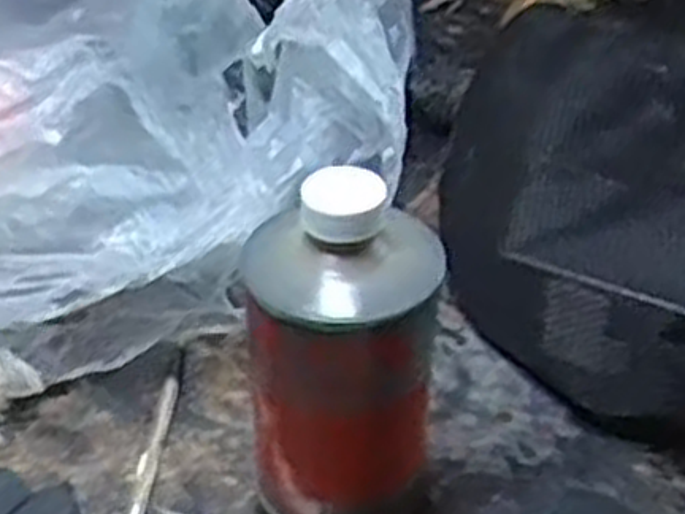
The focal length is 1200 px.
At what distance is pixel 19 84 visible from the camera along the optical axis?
1.608 ft

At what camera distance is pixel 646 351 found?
0.528 meters

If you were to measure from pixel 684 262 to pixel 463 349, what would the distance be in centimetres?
12.0

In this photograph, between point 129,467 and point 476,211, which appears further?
point 476,211

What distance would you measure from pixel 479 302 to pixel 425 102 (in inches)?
7.24

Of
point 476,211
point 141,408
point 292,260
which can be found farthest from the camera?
point 476,211

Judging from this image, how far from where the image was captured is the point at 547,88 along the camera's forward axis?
24.86 inches

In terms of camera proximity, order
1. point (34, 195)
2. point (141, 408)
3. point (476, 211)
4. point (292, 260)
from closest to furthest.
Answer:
point (292, 260)
point (34, 195)
point (141, 408)
point (476, 211)

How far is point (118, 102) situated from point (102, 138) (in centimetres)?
1.7

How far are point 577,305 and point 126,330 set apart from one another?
0.210 meters

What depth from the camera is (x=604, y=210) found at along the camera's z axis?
0.562m

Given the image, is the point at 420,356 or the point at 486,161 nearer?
the point at 420,356

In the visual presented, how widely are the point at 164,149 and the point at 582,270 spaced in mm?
197

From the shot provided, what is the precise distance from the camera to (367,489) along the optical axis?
478 mm

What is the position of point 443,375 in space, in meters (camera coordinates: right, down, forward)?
(0.048, 0.057, 0.574)

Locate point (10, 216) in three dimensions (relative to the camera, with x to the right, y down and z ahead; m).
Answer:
(-0.132, -0.016, 0.479)

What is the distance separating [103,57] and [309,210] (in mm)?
140

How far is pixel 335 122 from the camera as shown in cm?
58.7

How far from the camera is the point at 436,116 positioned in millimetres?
733

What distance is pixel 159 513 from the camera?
50.1cm

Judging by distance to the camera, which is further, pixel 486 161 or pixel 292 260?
pixel 486 161

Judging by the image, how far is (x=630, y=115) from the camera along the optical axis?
59.1cm

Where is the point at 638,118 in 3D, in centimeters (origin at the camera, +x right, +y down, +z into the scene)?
(14.4, -6.7, 58.7)
